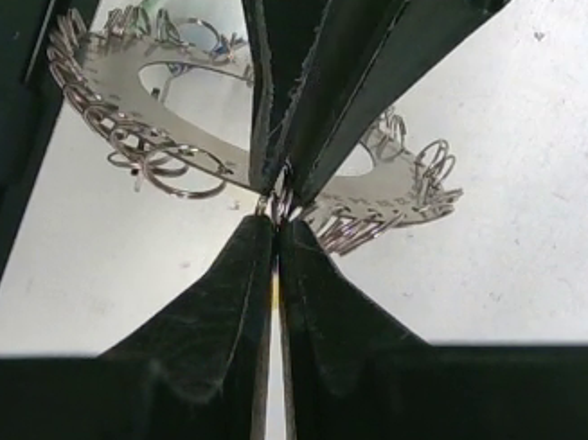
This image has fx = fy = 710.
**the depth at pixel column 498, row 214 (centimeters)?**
Somewhere near 41.2cm.

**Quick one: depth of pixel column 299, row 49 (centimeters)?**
It's 12.8cm away.

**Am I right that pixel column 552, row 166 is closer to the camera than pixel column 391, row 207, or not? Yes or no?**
No.

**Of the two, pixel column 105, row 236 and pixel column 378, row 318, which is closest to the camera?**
It's pixel column 378, row 318.

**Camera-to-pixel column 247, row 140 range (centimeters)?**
The camera is 38.5cm from pixel column 247, row 140.

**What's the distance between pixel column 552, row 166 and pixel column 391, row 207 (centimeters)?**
Estimated: 23.4cm.

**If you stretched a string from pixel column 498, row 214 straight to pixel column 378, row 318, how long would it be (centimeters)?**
Around 34.0cm.

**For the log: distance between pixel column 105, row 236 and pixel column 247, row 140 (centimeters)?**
Estimated: 9.7cm.

